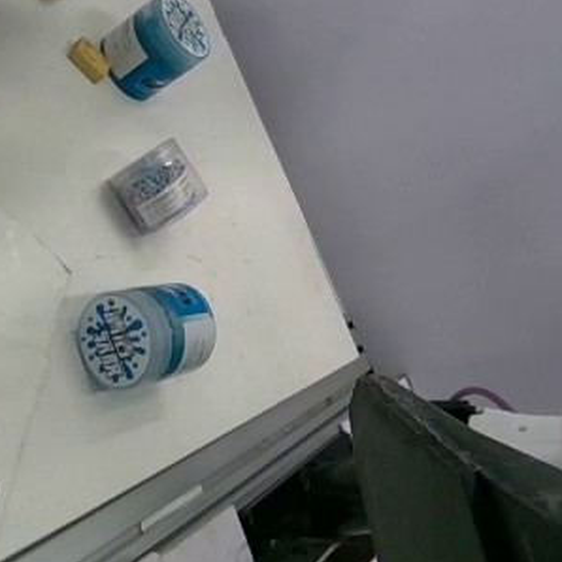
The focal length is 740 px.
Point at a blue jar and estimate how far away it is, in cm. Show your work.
Pixel: (163, 42)
Endpoints: (111, 76), (198, 15)
Span in the image = √((198 − 111)² + (76 − 15)²) = 106 px
Actual span ≈ 8.9 cm
Distance from the camera = focal length × actual span ÷ span in the image = 740 × 8.9 ÷ 106 = 62.1 cm
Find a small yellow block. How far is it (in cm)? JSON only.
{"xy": [93, 63], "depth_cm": 59.7}
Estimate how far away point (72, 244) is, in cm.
51.9
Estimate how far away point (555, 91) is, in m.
0.73
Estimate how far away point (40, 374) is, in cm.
45.0
